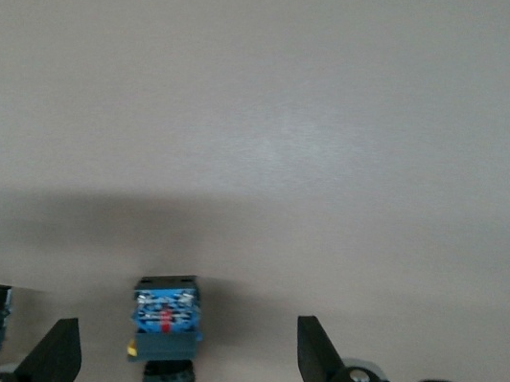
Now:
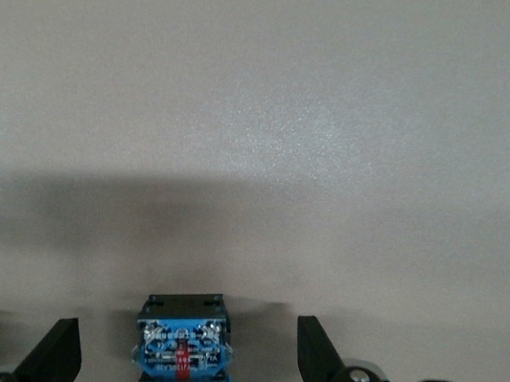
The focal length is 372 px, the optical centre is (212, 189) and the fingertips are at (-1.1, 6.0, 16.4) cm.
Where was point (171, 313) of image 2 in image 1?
[157, 286]
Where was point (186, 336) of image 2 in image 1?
[167, 301]
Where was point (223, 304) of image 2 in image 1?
[196, 281]
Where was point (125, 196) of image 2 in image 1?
[123, 206]
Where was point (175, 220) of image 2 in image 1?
[163, 223]
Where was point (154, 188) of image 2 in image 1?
[147, 200]
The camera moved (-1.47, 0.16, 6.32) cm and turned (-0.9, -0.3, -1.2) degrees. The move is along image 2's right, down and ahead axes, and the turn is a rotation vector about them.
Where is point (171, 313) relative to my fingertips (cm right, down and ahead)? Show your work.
Match in image 1: (157, 286)
Lens distortion: small
With the camera's turn undone = (157, 286) rotated by (0.9, 0.3, 1.2) degrees = (157, 279)
Shift in y = 279 - 313 = -34 px
Pixels from centre = 279 - 189 = 90 px
Depth = (focal length × move down - pixels from centre × move ahead) / shift = (372 × 0.16 - 90 × 6.32) / (-34) = (59.52 - 568.8) / (-34) = -509.28 / (-34) = 15.0 cm
Right of the camera = (x - centre x) × depth / focal length = (171 - 212) × 15.0 / 372 = -1.7 cm
Down from the camera = (y - centre y) × depth / focal length = (313 - 189) × 15.0 / 372 = 5.0 cm
Offset = (right, down, depth) - fingertips = (-1.7, 5.0, 15.0) - (-1.1, 6.0, 16.4) = (-0.6, -1.0, -1.4) cm
Would the fingertips close on that exact spot? maybe
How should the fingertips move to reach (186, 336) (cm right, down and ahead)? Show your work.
Match in image 1: (167, 301)
Lens distortion: small
With the camera's turn undone = (167, 301) rotated by (0.9, 0.3, 1.2) degrees = (167, 294)
Shift in y = 294 - 336 = -42 px
Pixels from centre = 294 - 189 = 105 px
Depth = (focal length × move down - pixels from centre × move ahead) / shift = (372 × 0.16 - 105 × 6.32) / (-42) = (59.52 - 663.6) / (-42) = -604.08 / (-42) = 14.4 cm
Right of the camera = (x - centre x) × depth / focal length = (186 - 212) × 14.4 / 372 = -1.0 cm
Down from the camera = (y - centre y) × depth / focal length = (336 - 189) × 14.4 / 372 = 5.7 cm
Offset = (right, down, depth) - fingertips = (-1.0, 5.7, 14.4) - (-1.1, 6.0, 16.4) = (0.1, -0.3, -2.0) cm
Would the fingertips close on that exact spot? yes
